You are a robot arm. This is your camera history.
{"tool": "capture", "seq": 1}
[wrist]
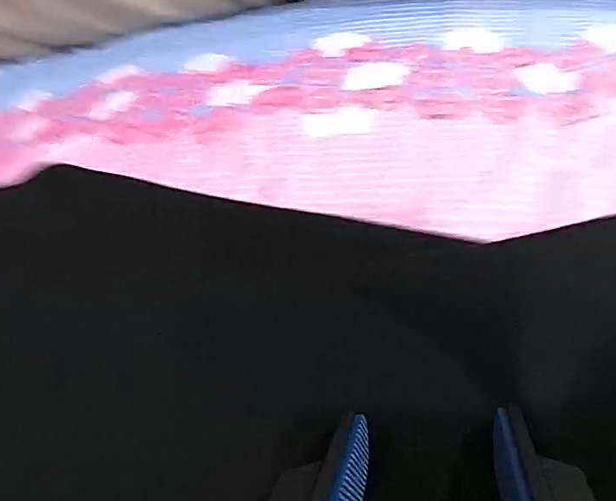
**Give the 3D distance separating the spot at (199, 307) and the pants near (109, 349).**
~3.7 cm

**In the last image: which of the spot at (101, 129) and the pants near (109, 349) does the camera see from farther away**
the spot at (101, 129)

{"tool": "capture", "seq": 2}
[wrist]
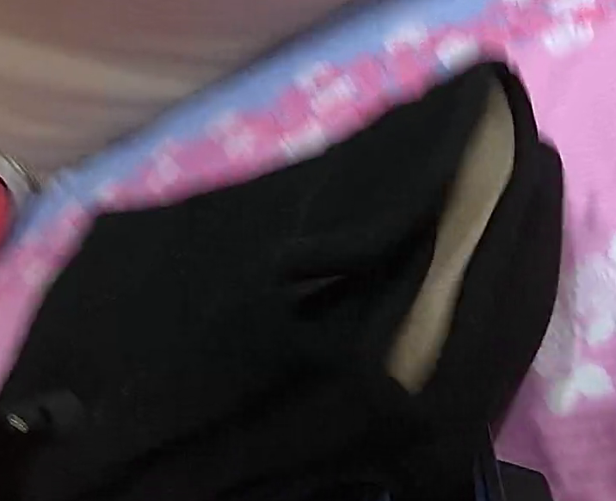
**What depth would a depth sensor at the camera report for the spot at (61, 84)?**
~58.5 cm

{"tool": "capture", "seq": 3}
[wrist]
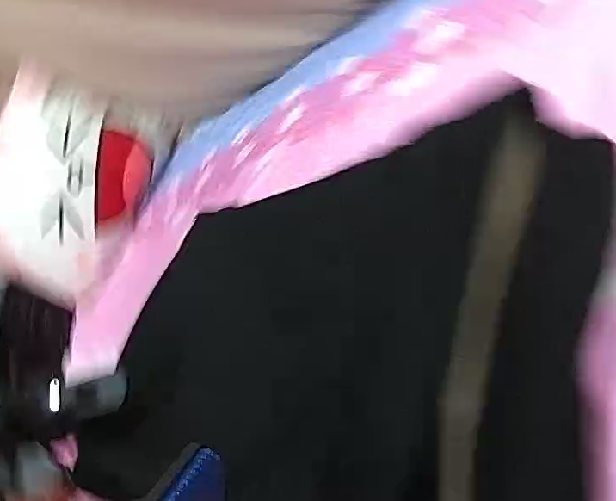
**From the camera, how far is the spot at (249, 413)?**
~24.8 cm

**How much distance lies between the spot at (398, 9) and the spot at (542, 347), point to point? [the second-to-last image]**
~38.8 cm

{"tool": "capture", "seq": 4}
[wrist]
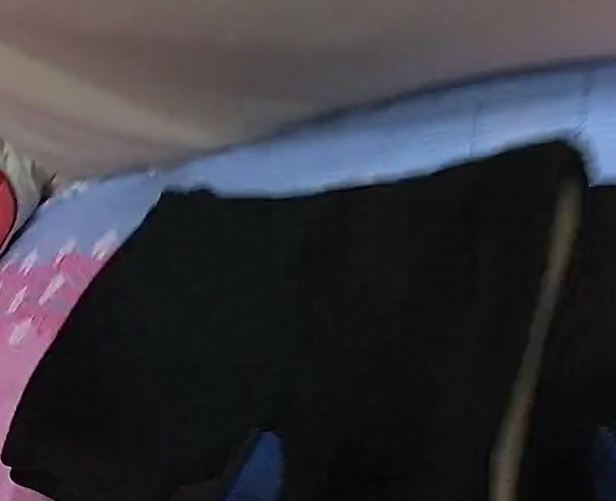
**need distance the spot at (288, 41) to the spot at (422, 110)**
~10.2 cm

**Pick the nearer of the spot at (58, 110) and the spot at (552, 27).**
the spot at (552, 27)

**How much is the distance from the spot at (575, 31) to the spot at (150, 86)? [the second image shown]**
~46.9 cm

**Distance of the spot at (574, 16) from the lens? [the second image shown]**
~29.7 cm

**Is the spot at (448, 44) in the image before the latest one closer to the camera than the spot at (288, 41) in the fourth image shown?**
no

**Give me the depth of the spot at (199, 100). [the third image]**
~80.4 cm

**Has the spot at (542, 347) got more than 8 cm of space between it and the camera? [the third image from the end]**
yes

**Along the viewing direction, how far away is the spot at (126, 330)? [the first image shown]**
~18.3 cm

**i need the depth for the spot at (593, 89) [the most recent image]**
~26.3 cm

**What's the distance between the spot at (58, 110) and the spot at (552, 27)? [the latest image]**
~44.8 cm

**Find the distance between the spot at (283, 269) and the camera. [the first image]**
~18.6 cm

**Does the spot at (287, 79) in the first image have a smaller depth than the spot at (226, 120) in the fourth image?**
yes

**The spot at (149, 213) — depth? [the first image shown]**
~22.5 cm

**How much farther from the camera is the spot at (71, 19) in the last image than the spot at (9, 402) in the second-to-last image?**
5.3 cm

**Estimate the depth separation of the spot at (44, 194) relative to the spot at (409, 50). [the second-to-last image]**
~40.7 cm

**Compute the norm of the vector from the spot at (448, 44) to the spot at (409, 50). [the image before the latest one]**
~5.5 cm

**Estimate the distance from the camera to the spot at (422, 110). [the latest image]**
~33.8 cm

